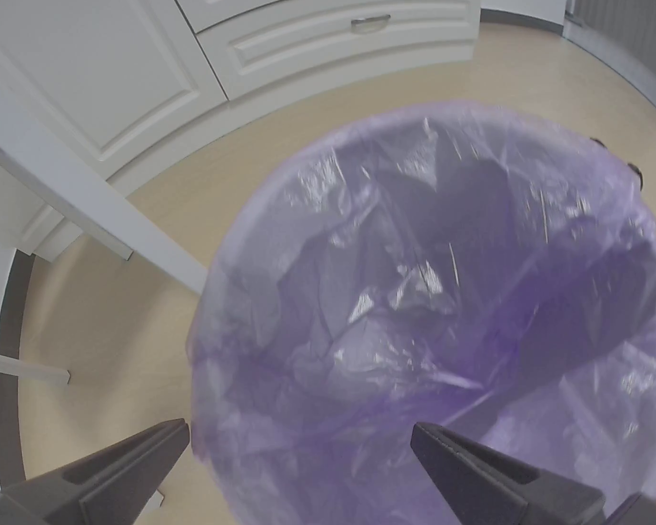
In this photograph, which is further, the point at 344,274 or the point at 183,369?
the point at 183,369

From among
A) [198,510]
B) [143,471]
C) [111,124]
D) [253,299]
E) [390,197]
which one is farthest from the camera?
[111,124]

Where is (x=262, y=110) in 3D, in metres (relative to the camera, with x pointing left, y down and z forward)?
(0.162, -0.409, 0.599)

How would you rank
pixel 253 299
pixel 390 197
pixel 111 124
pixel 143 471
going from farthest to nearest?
pixel 111 124
pixel 390 197
pixel 253 299
pixel 143 471

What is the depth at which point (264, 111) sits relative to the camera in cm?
60.4

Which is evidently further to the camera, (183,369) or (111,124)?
(111,124)

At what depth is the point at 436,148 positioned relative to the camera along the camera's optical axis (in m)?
0.12

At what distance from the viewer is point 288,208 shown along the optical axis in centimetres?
10.8

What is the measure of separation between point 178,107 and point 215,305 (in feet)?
2.08

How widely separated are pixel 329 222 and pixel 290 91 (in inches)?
25.61

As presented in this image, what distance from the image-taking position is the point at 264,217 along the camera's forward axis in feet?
0.34

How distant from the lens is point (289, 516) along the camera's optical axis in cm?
5.0

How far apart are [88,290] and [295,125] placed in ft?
2.13

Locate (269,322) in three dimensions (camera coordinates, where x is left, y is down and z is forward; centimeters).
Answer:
(2.4, 2.4, 9.7)

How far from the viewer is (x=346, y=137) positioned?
0.392 feet

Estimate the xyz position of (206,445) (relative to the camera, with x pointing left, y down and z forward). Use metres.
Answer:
(0.040, 0.060, 0.061)

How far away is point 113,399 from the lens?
0.976 ft

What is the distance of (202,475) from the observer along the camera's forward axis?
0.23 meters

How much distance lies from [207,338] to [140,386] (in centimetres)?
39.0

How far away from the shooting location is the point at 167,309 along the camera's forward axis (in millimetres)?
369

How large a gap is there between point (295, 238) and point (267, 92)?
2.102ft

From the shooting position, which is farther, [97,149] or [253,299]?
[97,149]
